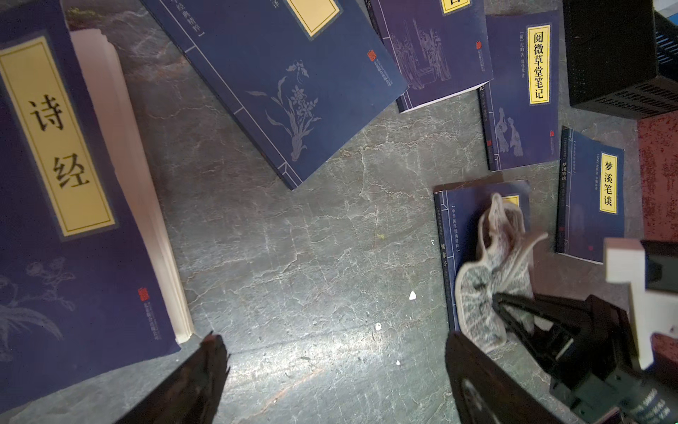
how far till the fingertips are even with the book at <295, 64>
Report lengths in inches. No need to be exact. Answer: 6 inches.
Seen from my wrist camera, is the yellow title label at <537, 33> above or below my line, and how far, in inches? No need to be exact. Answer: Up by 6 inches.
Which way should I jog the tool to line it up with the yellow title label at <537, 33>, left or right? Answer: Right.
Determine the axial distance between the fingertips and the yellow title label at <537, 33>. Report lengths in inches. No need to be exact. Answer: 13 inches.
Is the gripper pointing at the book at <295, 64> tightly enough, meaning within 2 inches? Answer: No.
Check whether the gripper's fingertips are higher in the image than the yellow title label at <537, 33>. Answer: No.
